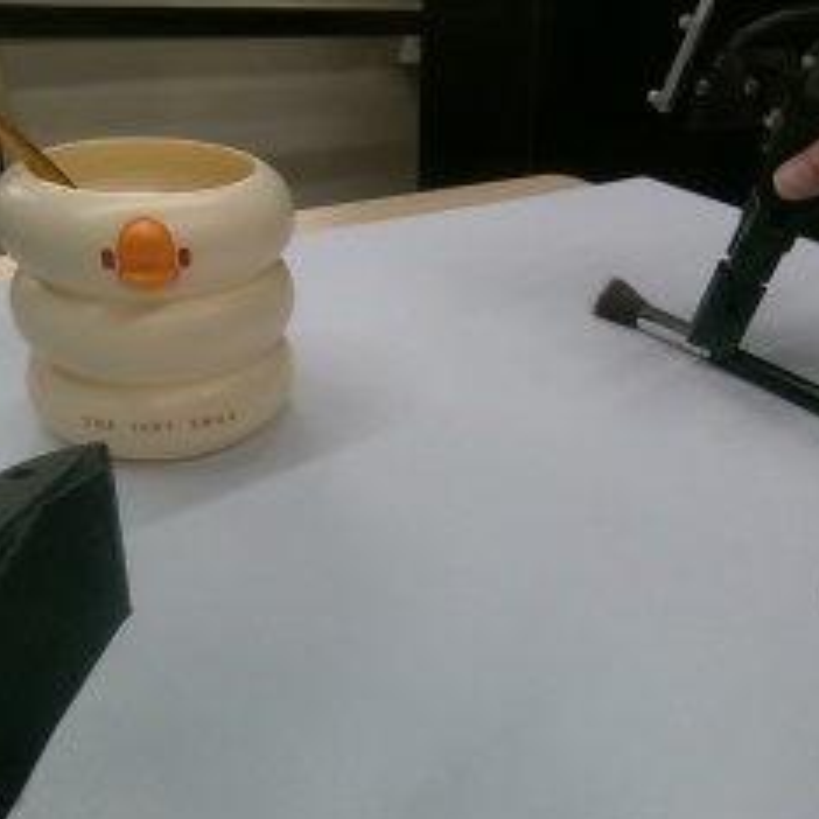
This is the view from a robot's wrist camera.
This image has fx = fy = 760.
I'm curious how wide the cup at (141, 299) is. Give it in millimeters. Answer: Just about 96 mm.
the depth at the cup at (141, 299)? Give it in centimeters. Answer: About 24.4 cm from the camera.
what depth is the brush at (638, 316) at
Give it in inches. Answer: It's about 16.1 in away.
